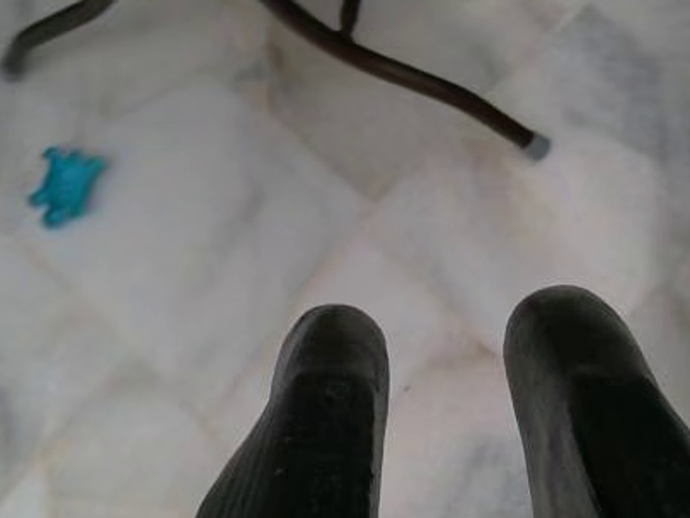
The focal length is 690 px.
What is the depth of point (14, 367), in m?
0.74
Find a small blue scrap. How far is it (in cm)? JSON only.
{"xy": [67, 183], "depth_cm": 77.2}
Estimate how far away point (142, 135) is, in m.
0.80
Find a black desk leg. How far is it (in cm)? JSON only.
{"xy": [346, 40], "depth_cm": 62.3}
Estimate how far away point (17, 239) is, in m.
0.79
